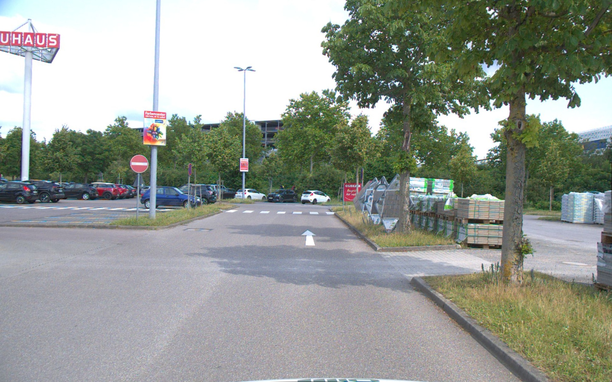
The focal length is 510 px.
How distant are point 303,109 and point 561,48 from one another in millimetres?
69590

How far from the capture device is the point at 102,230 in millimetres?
16595

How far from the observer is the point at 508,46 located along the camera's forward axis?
661cm

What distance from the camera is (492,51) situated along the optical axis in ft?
25.9

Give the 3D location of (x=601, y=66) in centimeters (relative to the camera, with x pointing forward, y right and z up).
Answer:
(599, 337, 135)

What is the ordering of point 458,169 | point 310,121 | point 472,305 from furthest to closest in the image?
point 310,121
point 458,169
point 472,305

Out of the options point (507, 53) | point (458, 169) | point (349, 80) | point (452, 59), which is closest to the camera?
point (507, 53)

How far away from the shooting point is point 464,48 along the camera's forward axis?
26.0ft

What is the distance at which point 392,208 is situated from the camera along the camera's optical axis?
52.2 ft

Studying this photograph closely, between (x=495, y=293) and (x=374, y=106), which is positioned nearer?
(x=495, y=293)

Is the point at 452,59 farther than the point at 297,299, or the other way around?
the point at 452,59

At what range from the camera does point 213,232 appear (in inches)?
669

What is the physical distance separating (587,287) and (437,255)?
5.08 m

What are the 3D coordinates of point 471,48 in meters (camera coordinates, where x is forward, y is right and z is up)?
(7.48, 2.34, 1.93)

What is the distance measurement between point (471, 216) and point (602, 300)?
277 inches

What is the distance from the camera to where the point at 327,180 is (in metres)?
65.4

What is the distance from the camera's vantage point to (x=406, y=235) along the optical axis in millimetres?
13976

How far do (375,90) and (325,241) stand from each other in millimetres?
4254

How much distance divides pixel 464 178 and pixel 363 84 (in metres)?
36.3

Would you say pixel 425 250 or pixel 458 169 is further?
pixel 458 169

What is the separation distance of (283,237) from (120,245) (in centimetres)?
476

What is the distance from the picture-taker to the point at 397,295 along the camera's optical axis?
739 cm

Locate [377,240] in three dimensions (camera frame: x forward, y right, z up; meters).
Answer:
(13.90, 1.80, -1.34)
